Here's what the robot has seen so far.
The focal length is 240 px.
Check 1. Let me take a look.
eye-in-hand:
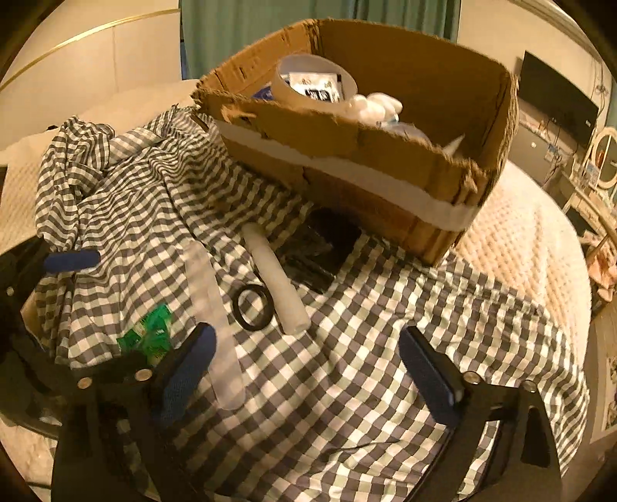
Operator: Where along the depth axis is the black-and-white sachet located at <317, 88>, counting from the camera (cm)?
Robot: The camera is 19.6 cm from the black-and-white sachet located at <317, 88>.
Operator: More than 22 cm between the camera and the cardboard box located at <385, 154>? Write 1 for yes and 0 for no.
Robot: 0
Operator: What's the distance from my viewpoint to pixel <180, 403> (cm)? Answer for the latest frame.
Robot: About 6.6 cm.
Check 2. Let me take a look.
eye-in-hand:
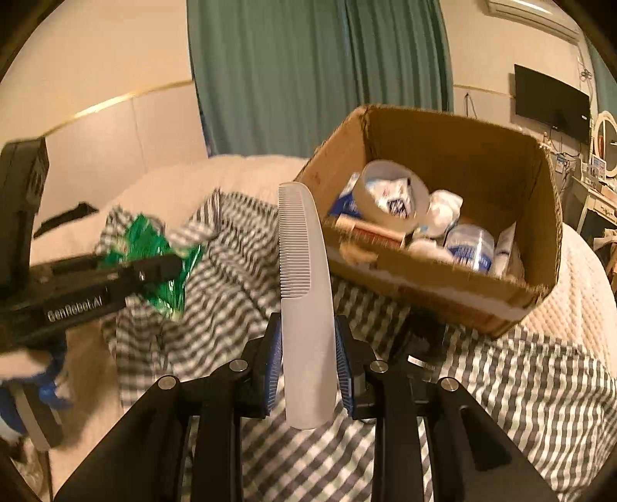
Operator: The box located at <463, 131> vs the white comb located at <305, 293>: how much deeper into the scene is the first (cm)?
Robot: Roughly 11.8 cm.
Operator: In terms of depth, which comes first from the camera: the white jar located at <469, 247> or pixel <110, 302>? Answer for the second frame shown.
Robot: Pixel <110, 302>.
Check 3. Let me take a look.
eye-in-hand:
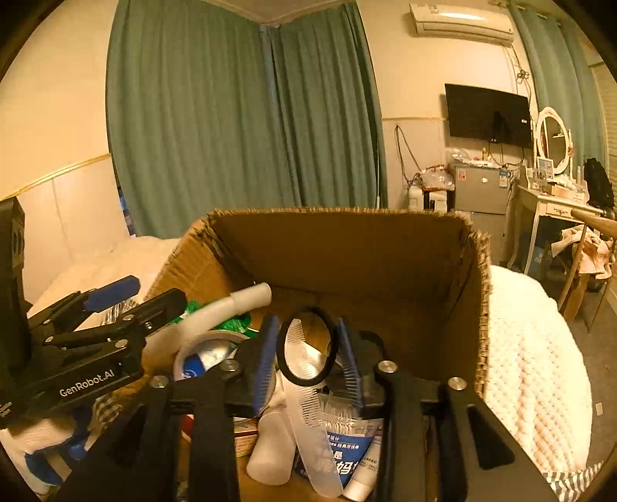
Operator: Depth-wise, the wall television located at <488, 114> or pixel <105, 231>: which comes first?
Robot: Pixel <105, 231> is closest.
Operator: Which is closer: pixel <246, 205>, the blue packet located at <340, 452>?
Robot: The blue packet located at <340, 452> sits closer.
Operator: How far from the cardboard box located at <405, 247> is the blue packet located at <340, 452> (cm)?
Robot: Around 17.9 cm, point to point.
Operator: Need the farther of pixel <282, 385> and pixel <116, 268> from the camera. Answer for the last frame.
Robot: It's pixel <116, 268>.
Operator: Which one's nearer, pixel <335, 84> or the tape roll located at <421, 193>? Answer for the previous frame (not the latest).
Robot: The tape roll located at <421, 193> sits closer.
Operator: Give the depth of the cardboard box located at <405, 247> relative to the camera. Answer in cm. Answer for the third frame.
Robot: Maybe 20.0 cm.
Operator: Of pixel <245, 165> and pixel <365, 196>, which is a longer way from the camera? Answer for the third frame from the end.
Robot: Pixel <245, 165>, it's more distant.
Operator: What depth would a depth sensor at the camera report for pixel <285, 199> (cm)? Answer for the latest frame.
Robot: Estimated at 220.1 cm.
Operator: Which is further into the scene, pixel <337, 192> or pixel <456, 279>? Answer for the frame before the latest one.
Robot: I think pixel <337, 192>.
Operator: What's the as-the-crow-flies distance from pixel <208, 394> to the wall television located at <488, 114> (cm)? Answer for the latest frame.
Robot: The distance is about 205.6 cm.
